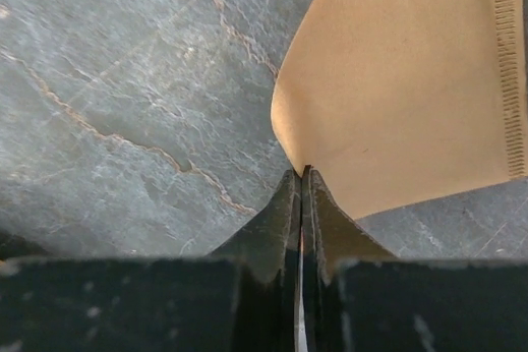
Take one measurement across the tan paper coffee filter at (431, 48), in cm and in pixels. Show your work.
Actual size: about 8.1 cm
Edges: (286, 56), (523, 44)
Size in pixels = sqrt((523 - 286)^2 + (56 - 44)^2) = 237 px
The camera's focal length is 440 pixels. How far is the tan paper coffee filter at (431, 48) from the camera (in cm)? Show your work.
Distance = focal length * actual size / size in pixels = 440 * 8.1 / 237 = 15.0 cm
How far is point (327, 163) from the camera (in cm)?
16.2
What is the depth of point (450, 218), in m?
0.179
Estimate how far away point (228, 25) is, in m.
0.142
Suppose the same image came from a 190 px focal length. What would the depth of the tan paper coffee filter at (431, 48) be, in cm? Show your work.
Distance = focal length * actual size / size in pixels = 190 * 8.1 / 237 = 6.5 cm
